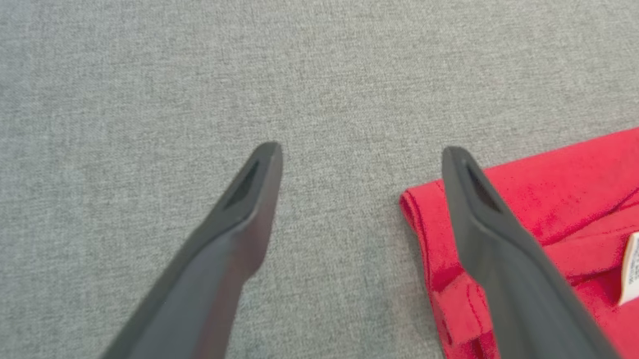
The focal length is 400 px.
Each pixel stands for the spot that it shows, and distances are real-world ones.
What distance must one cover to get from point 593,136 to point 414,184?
96 millimetres

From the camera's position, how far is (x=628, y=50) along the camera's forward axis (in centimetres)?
20.0

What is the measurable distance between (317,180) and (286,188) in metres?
0.013

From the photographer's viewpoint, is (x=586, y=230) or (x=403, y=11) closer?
(x=586, y=230)

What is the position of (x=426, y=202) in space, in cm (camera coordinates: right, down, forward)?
(4.2, 0.9, 15.6)

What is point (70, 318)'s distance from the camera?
14.7 centimetres

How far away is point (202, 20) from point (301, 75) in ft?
0.179

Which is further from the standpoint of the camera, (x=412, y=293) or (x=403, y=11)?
(x=403, y=11)

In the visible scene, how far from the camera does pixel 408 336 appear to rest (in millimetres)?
155

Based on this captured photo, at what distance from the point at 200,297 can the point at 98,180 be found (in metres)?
0.113

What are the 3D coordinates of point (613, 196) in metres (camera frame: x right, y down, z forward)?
(0.125, 0.007, 0.162)

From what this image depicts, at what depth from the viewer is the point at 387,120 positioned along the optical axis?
0.576ft

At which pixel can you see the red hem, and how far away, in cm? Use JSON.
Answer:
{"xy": [460, 297], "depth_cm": 15.0}

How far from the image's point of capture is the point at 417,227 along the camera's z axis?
0.157 meters

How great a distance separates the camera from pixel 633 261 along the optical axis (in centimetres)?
14.3

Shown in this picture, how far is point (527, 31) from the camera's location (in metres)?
0.197

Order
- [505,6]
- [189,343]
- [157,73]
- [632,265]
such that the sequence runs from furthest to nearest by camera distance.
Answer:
1. [505,6]
2. [157,73]
3. [632,265]
4. [189,343]

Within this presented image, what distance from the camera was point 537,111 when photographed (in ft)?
0.603
